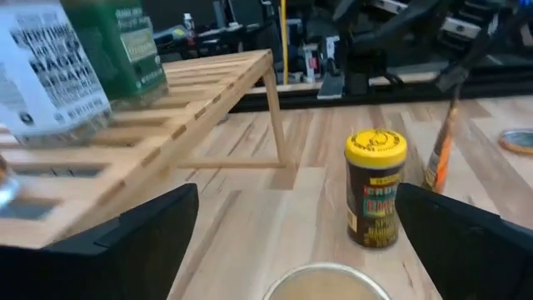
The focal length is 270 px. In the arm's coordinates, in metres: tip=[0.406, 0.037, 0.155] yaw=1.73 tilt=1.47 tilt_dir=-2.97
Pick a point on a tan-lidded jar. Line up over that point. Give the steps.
Tan-lidded jar: pixel (325, 284)
Spot straight below the gripper: (304, 275)
Error right in the image ≈ 0.010 m
Error up in the image ≈ -0.001 m
Image right, in the arm's axes = (cos(yaw), sin(yaw)) = (cos(1.73), sin(1.73)) = (-0.159, 0.987)
Image up, in the arm's axes = (-sin(yaw), cos(yaw)) = (-0.987, -0.159)
Move = error right × image right + error up × image up = 0.010 × (-0.159, 0.987) + (-0.001) × (-0.987, -0.159) = (-0.001, 0.010) m
Goal = tip + move = (0.406, 0.037) + (-0.001, 0.010) = (0.405, 0.047) m
Distance to move = √((-0.001)² + 0.010²) = 0.010 m
Already lined up (within 0.02 m)? 0.010 < 0.02, so yes
